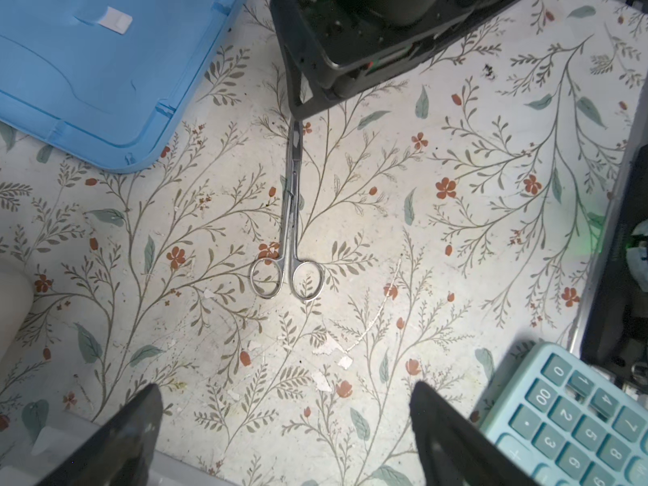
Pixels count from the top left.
After turning the image 90 degrees counterclockwise, is the blue lid located at 94,88 below or above the scissors located at 288,230?
[a] below
[b] above
=> a
If the blue lid located at 94,88 and the scissors located at 288,230 swapped places, which way would the scissors located at 288,230 have to move across the image, left or right?
[a] right
[b] left
=> b
